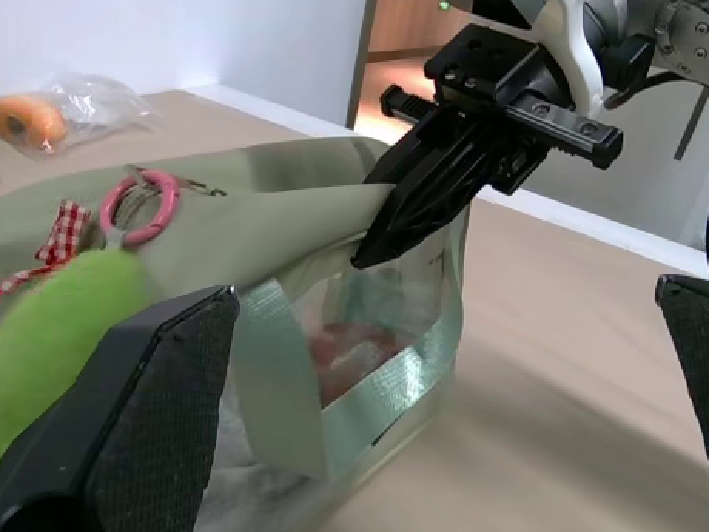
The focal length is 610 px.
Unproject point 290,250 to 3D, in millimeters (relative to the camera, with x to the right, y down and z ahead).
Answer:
(-20, -5, 195)

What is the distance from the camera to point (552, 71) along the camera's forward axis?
0.769ft

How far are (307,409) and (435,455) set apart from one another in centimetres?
16.0

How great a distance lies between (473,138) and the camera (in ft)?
0.78

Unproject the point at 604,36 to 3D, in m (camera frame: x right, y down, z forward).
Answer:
(0.106, -0.097, 0.251)

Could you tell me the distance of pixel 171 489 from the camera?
75mm

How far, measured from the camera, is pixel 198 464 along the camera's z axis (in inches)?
3.30

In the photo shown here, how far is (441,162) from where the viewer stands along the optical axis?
9.14 inches

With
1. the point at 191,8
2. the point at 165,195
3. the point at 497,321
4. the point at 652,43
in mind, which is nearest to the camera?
the point at 165,195

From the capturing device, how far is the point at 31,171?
58.1 cm

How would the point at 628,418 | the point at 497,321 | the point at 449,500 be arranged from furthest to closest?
the point at 497,321 → the point at 628,418 → the point at 449,500

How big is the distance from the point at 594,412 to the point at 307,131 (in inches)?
23.01

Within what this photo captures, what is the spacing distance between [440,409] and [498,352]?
88 mm

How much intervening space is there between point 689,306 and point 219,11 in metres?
0.95

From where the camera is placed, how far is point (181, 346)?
0.265ft

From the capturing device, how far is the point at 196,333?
3.40 inches

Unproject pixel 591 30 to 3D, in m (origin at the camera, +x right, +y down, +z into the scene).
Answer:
(0.096, -0.096, 0.242)

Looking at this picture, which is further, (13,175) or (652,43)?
(13,175)

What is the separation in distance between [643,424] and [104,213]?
1.167ft

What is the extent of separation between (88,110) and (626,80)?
0.59 metres

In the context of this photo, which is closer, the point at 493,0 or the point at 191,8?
the point at 493,0

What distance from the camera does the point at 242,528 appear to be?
0.24m

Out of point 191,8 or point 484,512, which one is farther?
point 191,8
